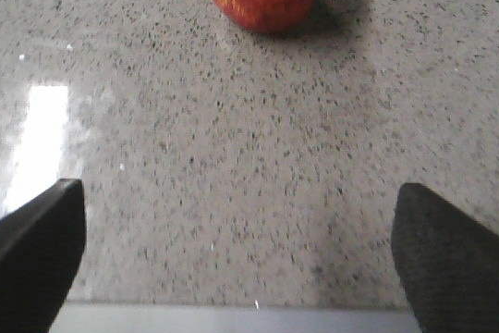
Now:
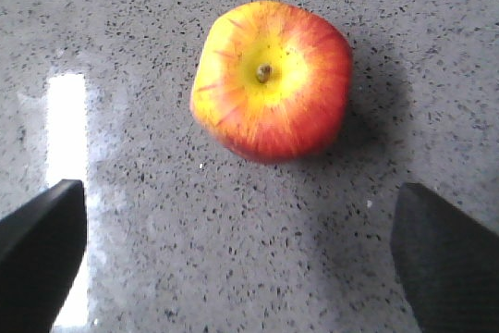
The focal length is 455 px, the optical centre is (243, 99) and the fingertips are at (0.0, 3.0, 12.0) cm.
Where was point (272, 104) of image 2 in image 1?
out of view
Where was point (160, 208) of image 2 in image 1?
[165, 68]
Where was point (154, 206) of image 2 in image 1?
[161, 66]
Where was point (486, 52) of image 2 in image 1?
out of view
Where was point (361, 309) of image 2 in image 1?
[317, 153]
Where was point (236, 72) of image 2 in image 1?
out of view
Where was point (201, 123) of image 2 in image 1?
out of view
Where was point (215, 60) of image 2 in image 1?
out of view
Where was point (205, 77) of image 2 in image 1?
out of view
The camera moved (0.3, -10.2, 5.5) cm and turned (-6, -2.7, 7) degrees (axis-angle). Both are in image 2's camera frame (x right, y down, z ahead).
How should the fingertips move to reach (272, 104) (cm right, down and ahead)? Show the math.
Match in image 1: out of view, so can't triangulate
Estimated depth ≈ 17.4 cm
Right of the camera = (x - centre x) × depth / focal length = (272 - 243) × 17.4 / 455 = 1.1 cm
Down from the camera = (y - centre y) × depth / focal length = (104 - 99) × 17.4 / 455 = 0.2 cm
From the fingertips = (right, down, depth) - fingertips = (1.1, 0.2, 17.4) - (0.0, 3.0, 12.0) = (1.1, -2.8, 5.4) cm
Would the fingertips close on that exact spot? no
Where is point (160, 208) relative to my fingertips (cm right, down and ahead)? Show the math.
Match in image 1: (165, 68)
Lens distortion: small
Corrected for the turn = (165, 68) rotated by (6, 2.7, -7) degrees = (180, 29)
Shift in y = 29 - 208 = -179 px
Pixels from centre = 29 - 99 = -70 px
Depth = (focal length × move down - pixels from centre × move ahead) / shift = (455 × (-10.2) - (-70) × 5.5) / (-179) = (-4641 - (-385)) / (-179) = -4256 / (-179) = 23.8 cm
Right of the camera = (x - centre x) × depth / focal length = (160 - 243) × 23.8 / 455 = -4.3 cm
Down from the camera = (y - centre y) × depth / focal length = (208 - 99) × 23.8 / 455 = 5.7 cm
From the fingertips = (right, down, depth) - fingertips = (-4.3, 5.7, 23.8) - (0.0, 3.0, 12.0) = (-4.3, 2.7, 11.8) cm
Would the fingertips close on that exact spot? no
